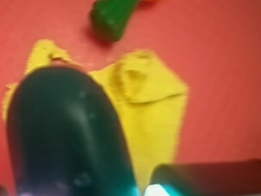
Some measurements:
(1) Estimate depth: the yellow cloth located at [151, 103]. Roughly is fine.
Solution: 150 mm
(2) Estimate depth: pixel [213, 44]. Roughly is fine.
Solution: 178 mm
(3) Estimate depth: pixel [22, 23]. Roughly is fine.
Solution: 147 mm
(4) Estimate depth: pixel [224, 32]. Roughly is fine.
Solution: 181 mm
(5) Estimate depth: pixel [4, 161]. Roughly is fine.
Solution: 139 mm
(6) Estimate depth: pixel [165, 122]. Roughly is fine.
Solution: 152 mm
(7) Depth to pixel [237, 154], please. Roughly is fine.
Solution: 176 mm
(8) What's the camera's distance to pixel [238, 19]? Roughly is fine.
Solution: 185 mm
